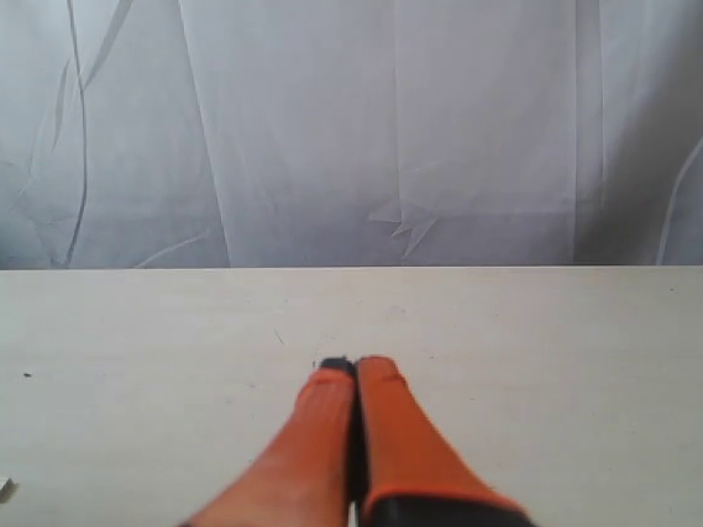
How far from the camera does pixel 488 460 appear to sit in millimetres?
455

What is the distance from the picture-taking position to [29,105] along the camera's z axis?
78.1 centimetres

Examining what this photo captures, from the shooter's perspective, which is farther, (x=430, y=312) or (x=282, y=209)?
(x=282, y=209)

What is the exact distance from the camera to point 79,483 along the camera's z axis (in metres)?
0.46

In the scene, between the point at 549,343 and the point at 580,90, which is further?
the point at 580,90

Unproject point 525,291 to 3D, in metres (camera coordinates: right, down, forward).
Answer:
(0.187, 0.030, 0.653)

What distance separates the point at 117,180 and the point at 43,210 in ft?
0.42

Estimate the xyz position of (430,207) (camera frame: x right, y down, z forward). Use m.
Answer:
(0.103, -0.072, 0.787)

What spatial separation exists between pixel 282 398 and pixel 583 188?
0.46m

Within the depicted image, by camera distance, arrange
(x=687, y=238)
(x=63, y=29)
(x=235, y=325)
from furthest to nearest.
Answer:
(x=687, y=238) > (x=63, y=29) > (x=235, y=325)

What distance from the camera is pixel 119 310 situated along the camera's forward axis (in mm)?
657

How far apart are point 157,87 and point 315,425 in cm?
73.8

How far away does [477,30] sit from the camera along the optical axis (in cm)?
66.3

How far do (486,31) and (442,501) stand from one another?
67.0 cm

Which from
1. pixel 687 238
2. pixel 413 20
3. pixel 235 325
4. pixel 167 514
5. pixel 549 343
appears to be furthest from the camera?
pixel 687 238

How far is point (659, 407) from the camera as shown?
496 millimetres

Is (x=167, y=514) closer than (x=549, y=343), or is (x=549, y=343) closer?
(x=167, y=514)

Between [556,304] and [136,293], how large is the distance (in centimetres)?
45.6

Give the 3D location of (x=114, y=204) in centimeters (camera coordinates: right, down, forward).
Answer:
(-32.6, -8.2, 84.5)

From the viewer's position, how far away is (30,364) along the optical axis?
0.58 metres

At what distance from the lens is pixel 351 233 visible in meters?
0.82

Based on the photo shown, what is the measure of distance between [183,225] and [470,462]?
21.46 inches

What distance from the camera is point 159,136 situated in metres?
0.78
